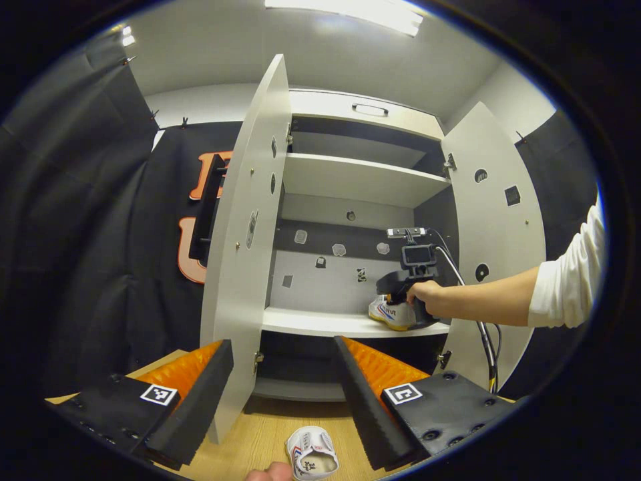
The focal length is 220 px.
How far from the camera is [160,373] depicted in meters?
0.068

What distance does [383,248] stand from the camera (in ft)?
2.508

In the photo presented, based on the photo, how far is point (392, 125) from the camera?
0.570 meters

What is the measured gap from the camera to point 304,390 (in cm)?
41.0

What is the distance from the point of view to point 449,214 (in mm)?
571

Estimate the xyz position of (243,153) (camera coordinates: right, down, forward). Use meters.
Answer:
(-0.079, -0.108, 0.203)

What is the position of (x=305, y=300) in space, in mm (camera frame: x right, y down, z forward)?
(-47, 238, 714)

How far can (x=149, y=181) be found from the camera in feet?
2.674

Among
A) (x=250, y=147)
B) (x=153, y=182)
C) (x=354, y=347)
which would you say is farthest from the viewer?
(x=153, y=182)

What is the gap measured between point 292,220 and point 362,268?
1.032 feet

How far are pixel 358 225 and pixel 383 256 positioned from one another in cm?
15.8

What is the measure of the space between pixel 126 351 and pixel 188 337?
371mm

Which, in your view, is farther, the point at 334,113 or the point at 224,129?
the point at 224,129

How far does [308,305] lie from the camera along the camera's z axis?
2.343 feet

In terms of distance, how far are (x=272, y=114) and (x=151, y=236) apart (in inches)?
36.71

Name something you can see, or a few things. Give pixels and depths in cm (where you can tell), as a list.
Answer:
- white sleeve [567,280]
- shoe cabinet [363,180]: 64.9 cm
- wooden floor [256,438]

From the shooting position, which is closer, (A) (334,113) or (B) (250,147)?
(B) (250,147)

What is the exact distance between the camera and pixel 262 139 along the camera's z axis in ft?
0.875
